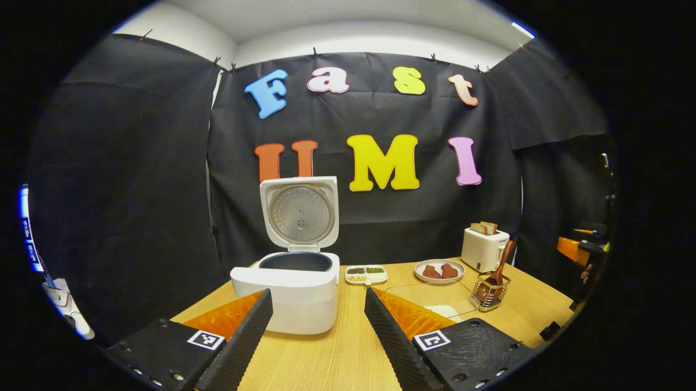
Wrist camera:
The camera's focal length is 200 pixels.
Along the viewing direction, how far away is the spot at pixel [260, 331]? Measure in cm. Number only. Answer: 9.2
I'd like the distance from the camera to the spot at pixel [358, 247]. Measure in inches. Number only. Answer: 34.3
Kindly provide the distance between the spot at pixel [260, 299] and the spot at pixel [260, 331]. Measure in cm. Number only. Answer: 2.7
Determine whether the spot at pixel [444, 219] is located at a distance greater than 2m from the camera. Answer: no
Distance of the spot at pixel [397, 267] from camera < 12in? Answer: no
